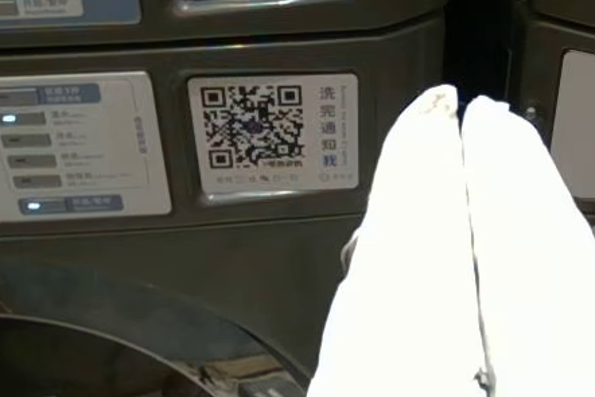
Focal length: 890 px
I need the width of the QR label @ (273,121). Around 10.0 cm across.
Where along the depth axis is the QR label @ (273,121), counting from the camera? It's roughly 54.8 cm from the lens.
